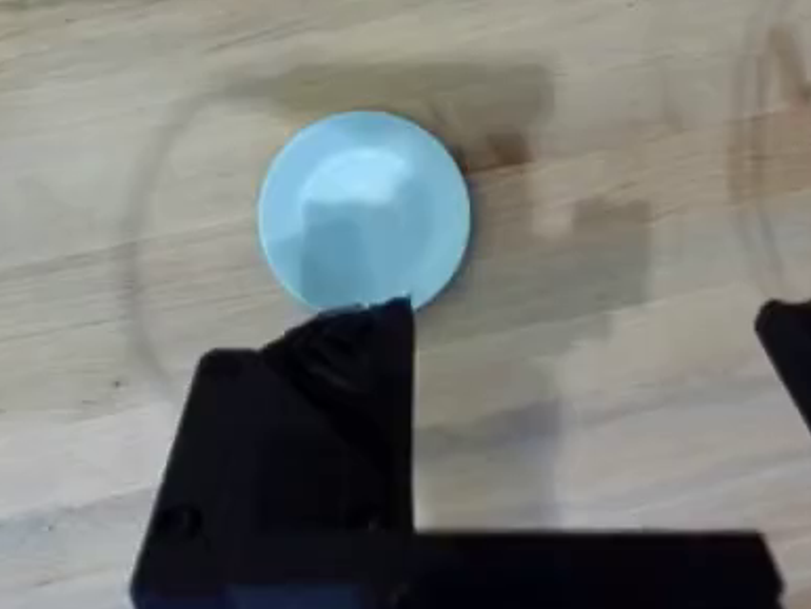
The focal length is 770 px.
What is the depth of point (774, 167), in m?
0.434
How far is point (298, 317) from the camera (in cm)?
43.2
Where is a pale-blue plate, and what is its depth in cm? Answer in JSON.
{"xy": [367, 211], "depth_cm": 42.2}
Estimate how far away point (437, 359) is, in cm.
43.8
